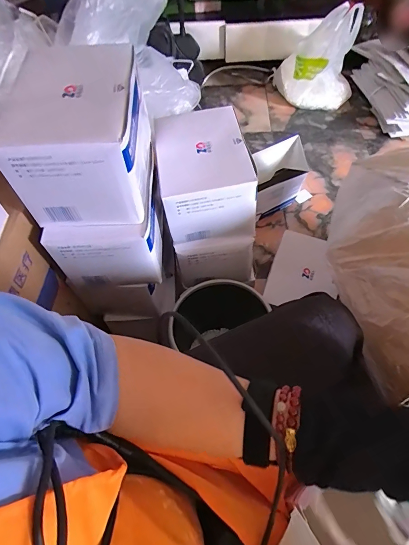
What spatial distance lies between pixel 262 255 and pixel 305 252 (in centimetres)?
22.5

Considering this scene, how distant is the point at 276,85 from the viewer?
65.91 inches

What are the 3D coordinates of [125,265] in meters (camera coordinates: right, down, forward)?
(-0.154, -0.014, 0.657)

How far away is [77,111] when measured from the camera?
1.806ft

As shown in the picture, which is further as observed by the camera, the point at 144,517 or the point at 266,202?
the point at 266,202

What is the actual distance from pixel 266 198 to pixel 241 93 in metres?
0.806

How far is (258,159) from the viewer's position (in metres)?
1.209

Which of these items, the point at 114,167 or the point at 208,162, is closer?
the point at 114,167

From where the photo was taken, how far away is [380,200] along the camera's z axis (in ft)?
2.045

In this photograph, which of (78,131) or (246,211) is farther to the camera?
(246,211)

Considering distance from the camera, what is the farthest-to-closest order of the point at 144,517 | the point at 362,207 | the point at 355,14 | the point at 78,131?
1. the point at 355,14
2. the point at 362,207
3. the point at 78,131
4. the point at 144,517

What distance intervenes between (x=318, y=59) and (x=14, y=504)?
5.624 ft

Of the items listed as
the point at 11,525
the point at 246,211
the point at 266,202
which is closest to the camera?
the point at 11,525

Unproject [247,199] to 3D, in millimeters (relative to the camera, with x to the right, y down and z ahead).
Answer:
(88, -150, 691)

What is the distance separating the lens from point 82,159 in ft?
1.565

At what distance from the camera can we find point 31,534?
0.572 feet

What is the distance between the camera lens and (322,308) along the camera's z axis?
0.517m

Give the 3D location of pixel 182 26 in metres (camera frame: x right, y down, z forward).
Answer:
(-0.103, -1.174, 1.596)

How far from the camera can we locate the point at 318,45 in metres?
1.400

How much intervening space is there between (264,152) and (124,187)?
2.659ft

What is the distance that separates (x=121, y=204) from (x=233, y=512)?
460 mm

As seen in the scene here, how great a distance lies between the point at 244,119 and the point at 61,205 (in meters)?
1.213

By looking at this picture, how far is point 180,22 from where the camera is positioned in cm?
156.5
